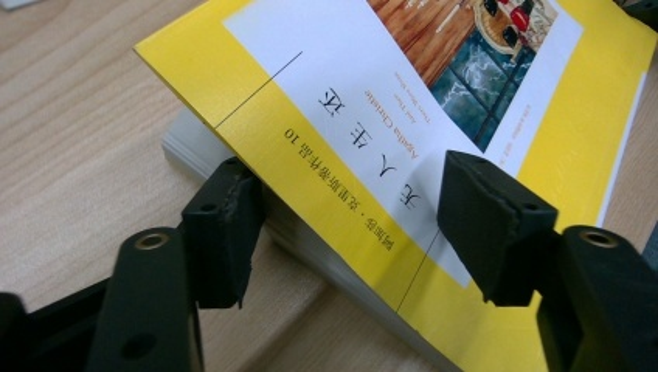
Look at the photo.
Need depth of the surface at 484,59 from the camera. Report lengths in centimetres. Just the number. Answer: 14.3
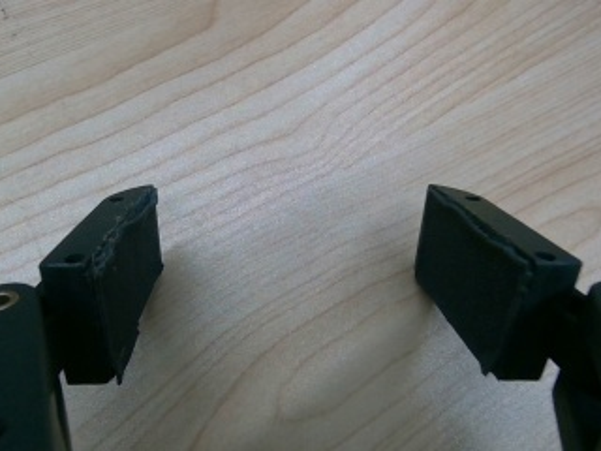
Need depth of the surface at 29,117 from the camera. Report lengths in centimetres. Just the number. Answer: 11.7
